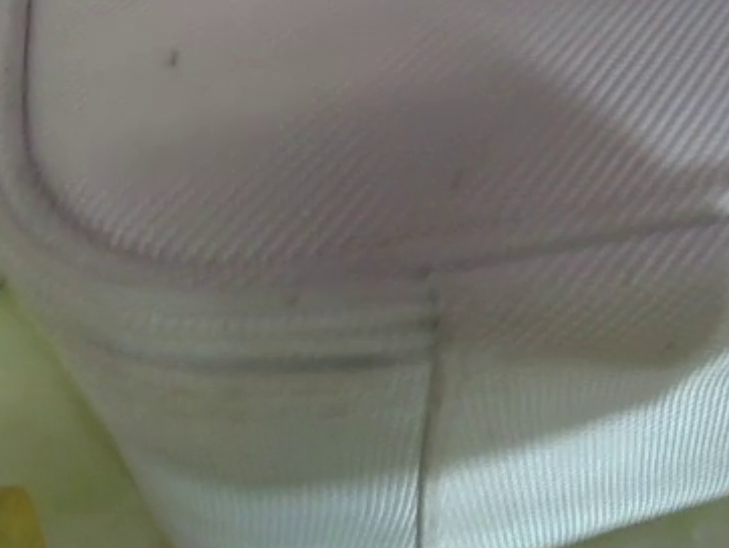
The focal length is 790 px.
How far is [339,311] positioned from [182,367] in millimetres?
20

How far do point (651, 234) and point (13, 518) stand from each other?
0.08 metres

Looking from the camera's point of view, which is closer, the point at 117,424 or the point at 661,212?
the point at 661,212

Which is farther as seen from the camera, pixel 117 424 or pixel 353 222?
pixel 117 424

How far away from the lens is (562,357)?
0.10 m

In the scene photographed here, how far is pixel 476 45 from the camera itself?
0.356ft

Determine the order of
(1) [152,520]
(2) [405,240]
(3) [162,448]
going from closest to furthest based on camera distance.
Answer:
(2) [405,240] → (3) [162,448] → (1) [152,520]

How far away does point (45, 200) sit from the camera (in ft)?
0.32

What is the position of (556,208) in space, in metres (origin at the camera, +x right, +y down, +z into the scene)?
(0.023, -0.008, 0.090)

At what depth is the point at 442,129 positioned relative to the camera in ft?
0.32

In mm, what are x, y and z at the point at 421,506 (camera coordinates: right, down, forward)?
(9, 35, 120)

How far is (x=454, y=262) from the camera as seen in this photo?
8.7 cm

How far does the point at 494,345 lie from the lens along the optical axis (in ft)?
0.30

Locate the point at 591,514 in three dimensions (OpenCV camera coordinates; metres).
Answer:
(0.041, 0.043, 0.141)

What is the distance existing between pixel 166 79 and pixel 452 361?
0.176 feet

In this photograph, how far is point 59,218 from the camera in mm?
94

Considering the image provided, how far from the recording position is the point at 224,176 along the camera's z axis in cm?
9.4

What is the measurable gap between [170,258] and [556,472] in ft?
0.23

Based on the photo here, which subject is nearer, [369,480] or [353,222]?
[353,222]

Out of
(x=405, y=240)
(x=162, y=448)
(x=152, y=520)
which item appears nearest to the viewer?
(x=405, y=240)

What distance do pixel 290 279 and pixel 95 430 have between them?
0.11 metres

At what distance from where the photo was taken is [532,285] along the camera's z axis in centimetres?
8.8

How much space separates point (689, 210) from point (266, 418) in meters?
0.06
